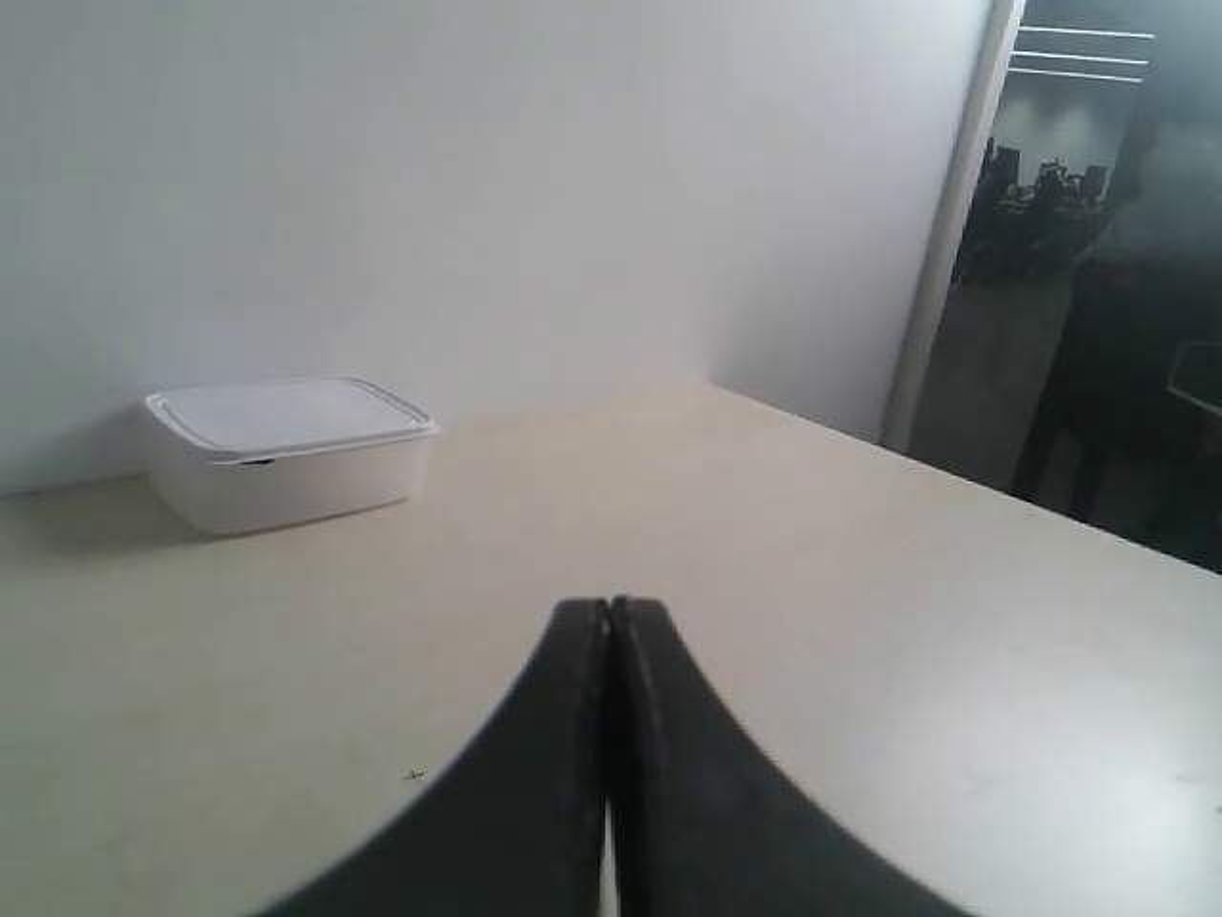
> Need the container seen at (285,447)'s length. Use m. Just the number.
0.196
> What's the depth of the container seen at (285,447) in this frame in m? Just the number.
0.627
